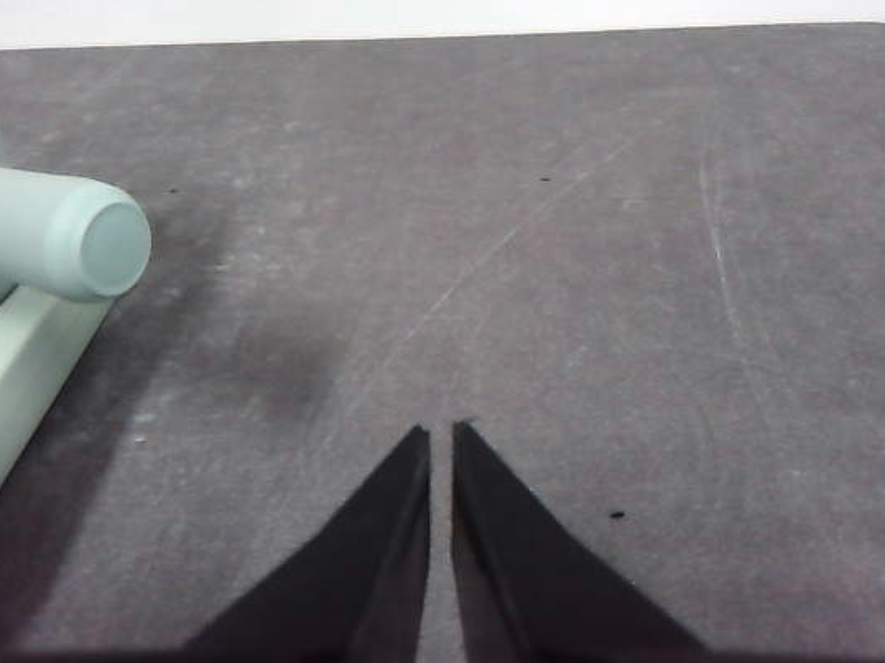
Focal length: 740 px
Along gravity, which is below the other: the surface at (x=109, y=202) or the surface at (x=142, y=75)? The surface at (x=142, y=75) is lower.
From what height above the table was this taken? It's 21.1 centimeters up.
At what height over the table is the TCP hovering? The tips are 11.6 centimeters up.
